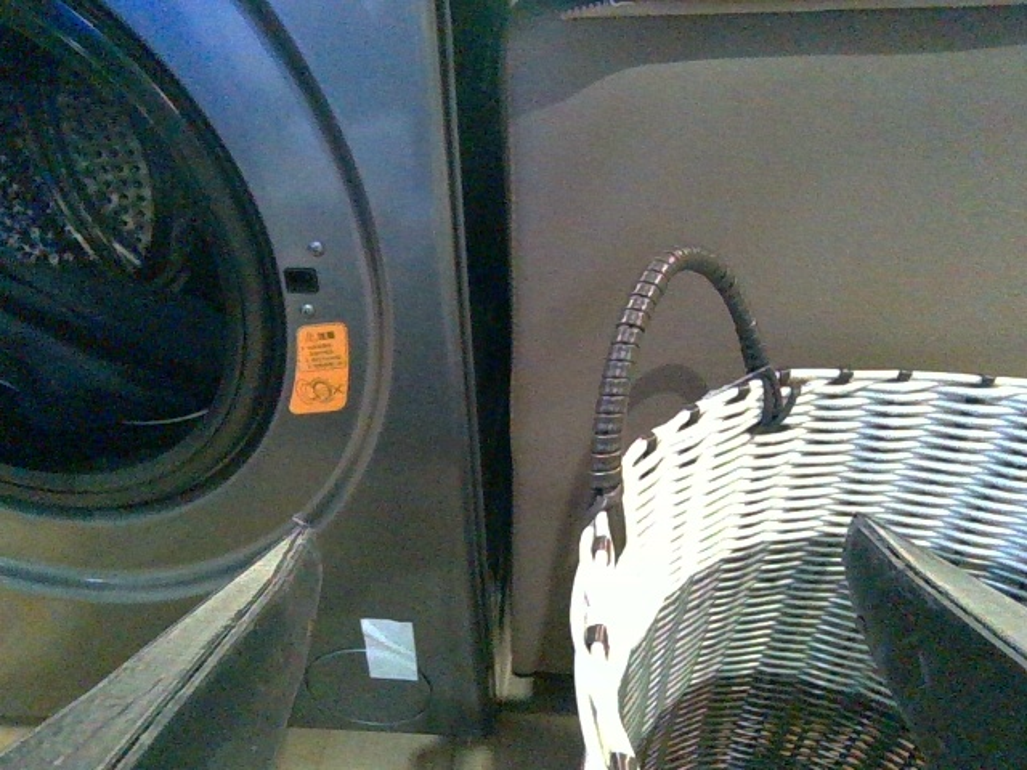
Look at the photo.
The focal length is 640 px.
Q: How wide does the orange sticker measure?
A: Somewhere near 0.033 metres.
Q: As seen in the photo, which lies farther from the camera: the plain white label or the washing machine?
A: I'd go with the plain white label.
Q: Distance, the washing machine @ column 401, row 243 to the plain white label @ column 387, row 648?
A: About 0.327 metres.
